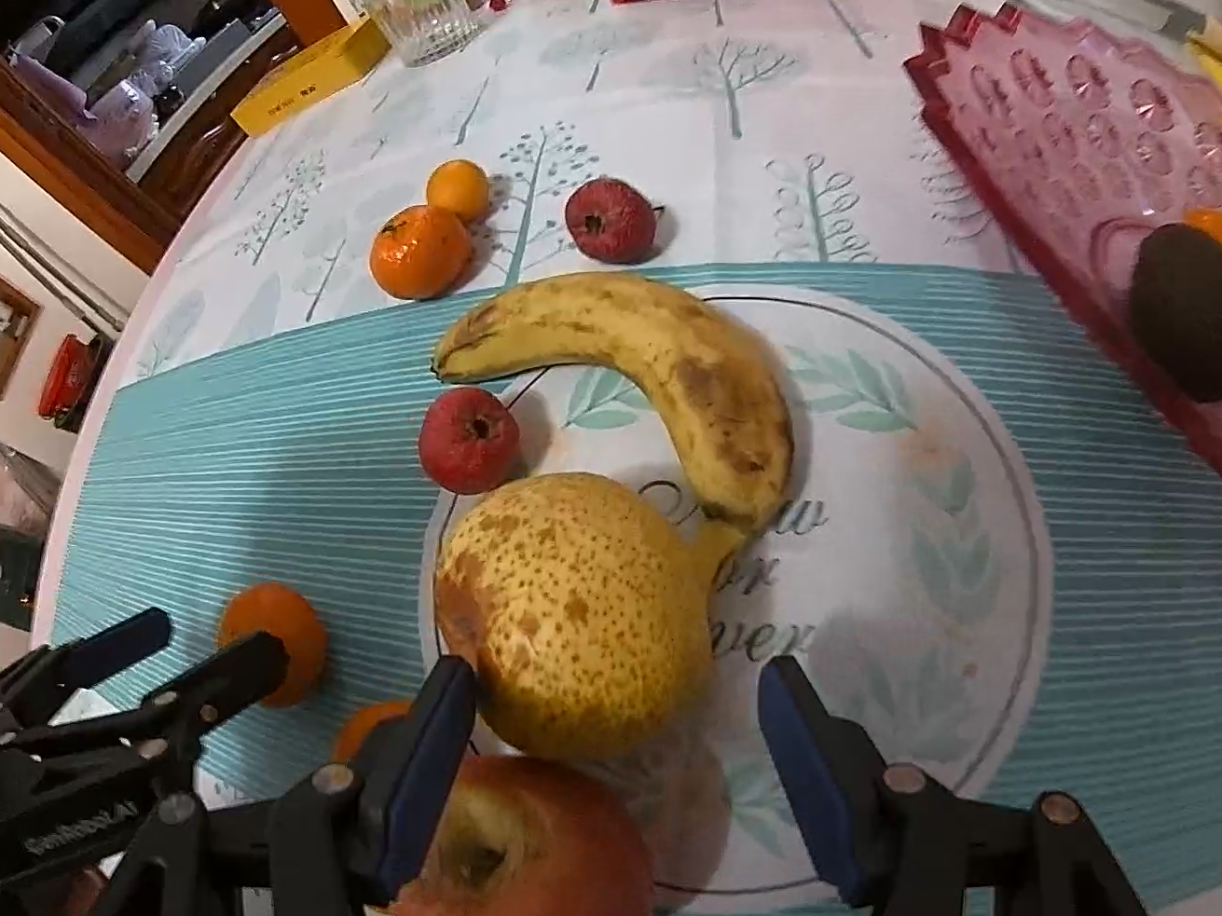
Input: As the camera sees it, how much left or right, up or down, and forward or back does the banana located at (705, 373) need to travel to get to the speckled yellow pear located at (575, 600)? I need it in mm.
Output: Left 32 mm, down 56 mm, back 43 mm.
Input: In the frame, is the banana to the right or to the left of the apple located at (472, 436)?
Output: Right.
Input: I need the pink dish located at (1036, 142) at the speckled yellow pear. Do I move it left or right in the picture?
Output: Left.
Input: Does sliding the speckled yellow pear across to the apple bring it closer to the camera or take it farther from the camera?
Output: Farther.
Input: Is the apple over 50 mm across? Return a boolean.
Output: False
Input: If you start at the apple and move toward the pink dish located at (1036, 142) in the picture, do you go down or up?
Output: Up.
